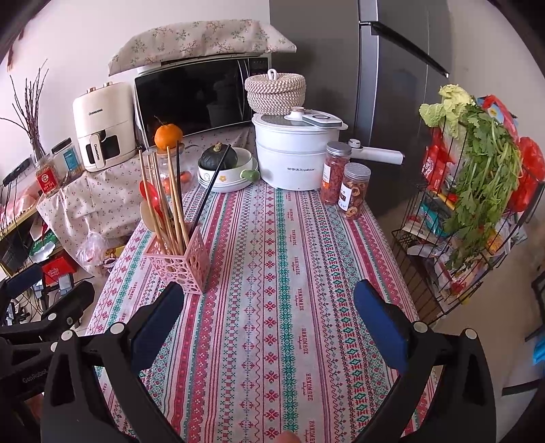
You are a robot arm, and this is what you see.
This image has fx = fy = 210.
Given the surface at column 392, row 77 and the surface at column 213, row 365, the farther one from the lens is the surface at column 392, row 77.
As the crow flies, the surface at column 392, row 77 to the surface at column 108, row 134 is 37.0 inches.
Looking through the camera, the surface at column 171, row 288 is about 3.8 inches away.
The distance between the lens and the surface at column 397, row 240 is 21.1 inches.
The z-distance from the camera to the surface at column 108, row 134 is 19.3 inches.
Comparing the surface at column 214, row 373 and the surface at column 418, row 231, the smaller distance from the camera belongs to the surface at column 214, row 373.
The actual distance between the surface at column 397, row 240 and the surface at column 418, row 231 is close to 3.4 inches.
